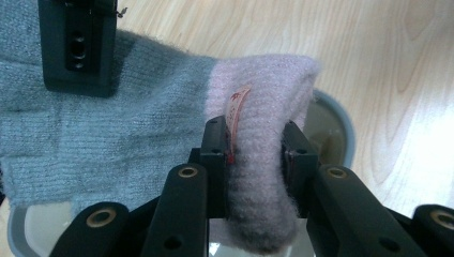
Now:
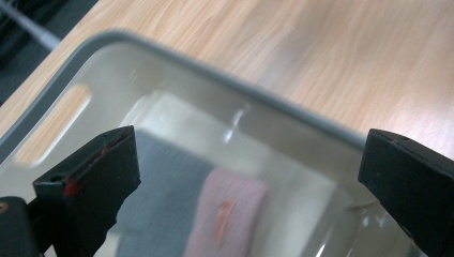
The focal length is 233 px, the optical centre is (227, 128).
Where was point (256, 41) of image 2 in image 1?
[221, 41]
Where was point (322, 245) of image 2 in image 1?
hidden
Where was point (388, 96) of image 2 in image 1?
[337, 55]
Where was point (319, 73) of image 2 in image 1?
[277, 52]
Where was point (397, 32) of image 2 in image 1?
[335, 0]
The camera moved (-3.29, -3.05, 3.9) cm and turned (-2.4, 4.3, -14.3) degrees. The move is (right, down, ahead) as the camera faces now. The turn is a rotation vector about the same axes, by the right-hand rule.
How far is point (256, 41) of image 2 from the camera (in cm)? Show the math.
In image 1: (221, 41)
Lens distortion: small
Without the rotation = (221, 41) rotated by (2.4, -4.3, 14.3) degrees = (227, 29)
Disparity in x = 227 - 256 = -29 px
Pixels from centre = 227 - 227 = 0 px
Depth = (focal length · move right - pixels from centre · move ahead) / disparity = (233 · (-3.29) - 0 · 3.9) / (-29) = (-766.57 - 0) / (-29) = -766.57 / (-29) = 26.4 cm
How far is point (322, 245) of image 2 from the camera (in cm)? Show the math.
In image 1: hidden, so can't triangulate
Depth by eye ≈ 18.3 cm
